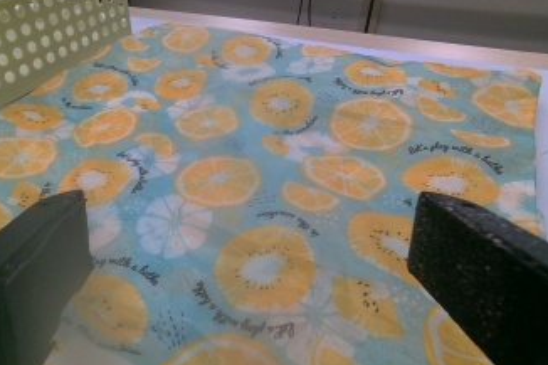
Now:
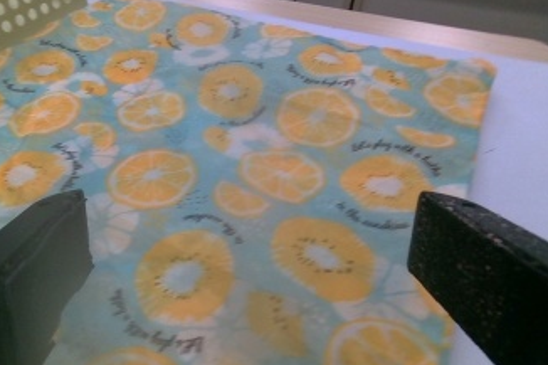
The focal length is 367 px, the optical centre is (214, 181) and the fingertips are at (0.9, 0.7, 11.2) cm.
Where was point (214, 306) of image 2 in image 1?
[300, 294]
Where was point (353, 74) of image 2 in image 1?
[400, 85]
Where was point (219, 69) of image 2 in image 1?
[268, 84]
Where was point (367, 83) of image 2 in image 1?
[415, 92]
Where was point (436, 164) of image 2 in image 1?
[497, 163]
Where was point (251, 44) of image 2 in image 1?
[294, 62]
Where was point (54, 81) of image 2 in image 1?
[110, 99]
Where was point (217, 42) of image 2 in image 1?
[262, 62]
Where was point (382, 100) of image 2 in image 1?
[432, 107]
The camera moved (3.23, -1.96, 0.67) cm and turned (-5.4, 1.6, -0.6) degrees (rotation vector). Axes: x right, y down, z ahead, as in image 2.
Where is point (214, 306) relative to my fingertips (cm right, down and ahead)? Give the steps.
Same point in image 1: (300, 294)
Lens distortion: small
Corrected for the turn = (300, 294) rotated by (5.4, -1.6, 0.6) degrees = (286, 257)
Shift in x = 286 − 214 = 72 px
Pixels from centre = 286 − 214 = 72 px
Depth = (focal length × move right − pixels from centre × move ahead) ÷ shift = (367 × 3.23 − 72 × 0.67) ÷ 72 = (1185.41 − 48.24) ÷ 72 = 1137.17 ÷ 72 = 15.8 cm
Right of the camera = (x − centre x) × depth ÷ focal length = (214 − 214) × 15.8 ÷ 367 = 0.0 cm
Down from the camera = (y − centre y) × depth ÷ focal length = (306 − 181) × 15.8 ÷ 367 = 5.4 cm
From the fingertips = (right, down, depth) − fingertips = (0.0, 5.4, 15.8) − (0.9, 0.7, 11.2) = (-0.9, 4.7, 4.6) cm
Would closing now pinch that exact spot? no
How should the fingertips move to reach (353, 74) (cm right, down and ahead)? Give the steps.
Same point in image 1: (400, 85)
Lens distortion: small
Corrected for the turn = (400, 85) rotated by (5.4, -1.6, 0.6) degrees = (394, 51)
Shift in x = 394 − 353 = 41 px
Pixels from centre = 394 − 214 = 180 px
Depth = (focal length × move right − pixels from centre × move ahead) ÷ shift = (367 × 3.23 − 180 × 0.67) ÷ 41 = (1185.41 − 120.6) ÷ 41 = 1064.81 ÷ 41 = 26.0 cm
Right of the camera = (x − centre x) × depth ÷ focal length = (353 − 214) × 26.0 ÷ 367 = 9.8 cm
Down from the camera = (y − centre y) × depth ÷ focal length = (74 − 181) × 26.0 ÷ 367 = -7.6 cm
From the fingertips = (right, down, depth) − fingertips = (9.8, -7.6, 26.0) − (0.9, 0.7, 11.2) = (8.9, -8.3, 14.8) cm
Would closing now pinch that exact spot? no
